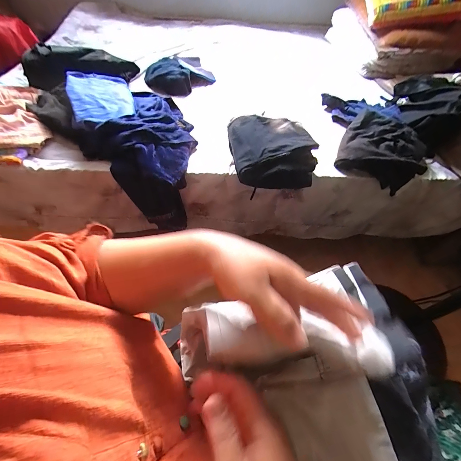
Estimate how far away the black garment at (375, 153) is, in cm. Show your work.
Opposite edges: (344, 134), (425, 172)
Actual size ≈ 28.3 cm
Apparent size = √((425 - 344)² + (172 - 134)²) = 89 px
Focal length ≈ 250 px
Depth = focal length · actual size / apparent size = 250 · 28.3 / 89 = 79.5 cm
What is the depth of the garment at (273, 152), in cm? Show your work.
Opposite edges: (228, 145), (319, 145)
Actual size ≈ 26.0 cm
Apparent size = 319 - 228 = 91 px
Depth = focal length · actual size / apparent size = 250 · 26.0 / 91 = 71.4 cm
